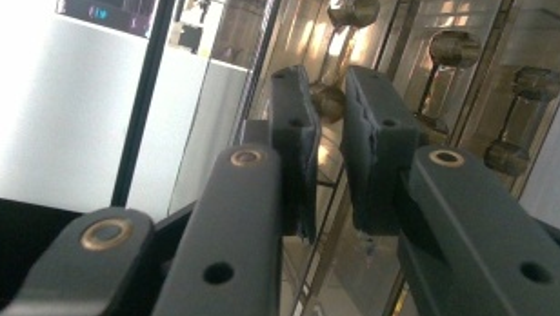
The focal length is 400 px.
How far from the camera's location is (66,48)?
1.136 m

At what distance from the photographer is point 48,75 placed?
1.122m

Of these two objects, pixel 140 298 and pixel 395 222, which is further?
pixel 395 222

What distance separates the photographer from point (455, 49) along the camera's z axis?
0.352ft

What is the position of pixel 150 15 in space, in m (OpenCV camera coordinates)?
(-0.403, -0.445, 1.224)

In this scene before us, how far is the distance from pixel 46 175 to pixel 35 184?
0.036 meters

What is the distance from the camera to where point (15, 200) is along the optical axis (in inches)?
40.78

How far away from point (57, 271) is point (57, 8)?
130.5cm

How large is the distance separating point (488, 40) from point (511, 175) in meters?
0.047

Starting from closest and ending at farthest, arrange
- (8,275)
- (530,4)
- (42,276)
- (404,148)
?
(42,276)
(404,148)
(530,4)
(8,275)

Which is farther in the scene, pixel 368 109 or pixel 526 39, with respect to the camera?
pixel 526 39

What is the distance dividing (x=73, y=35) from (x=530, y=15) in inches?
49.70

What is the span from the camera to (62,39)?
3.708 feet

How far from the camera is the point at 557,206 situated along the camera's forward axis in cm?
12.5

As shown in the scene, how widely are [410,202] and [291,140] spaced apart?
0.028 metres

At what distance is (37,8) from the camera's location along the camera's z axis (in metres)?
1.092

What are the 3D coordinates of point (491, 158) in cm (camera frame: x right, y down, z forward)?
(7.0, 0.0, 12.7)

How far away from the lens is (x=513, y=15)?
0.375 ft

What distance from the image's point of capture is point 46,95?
3.685 ft

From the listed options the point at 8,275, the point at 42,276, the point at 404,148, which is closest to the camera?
the point at 42,276

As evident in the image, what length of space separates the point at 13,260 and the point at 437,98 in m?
1.188

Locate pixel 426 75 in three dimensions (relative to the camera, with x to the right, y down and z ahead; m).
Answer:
(0.043, -0.024, 0.112)

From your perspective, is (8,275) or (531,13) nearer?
(531,13)
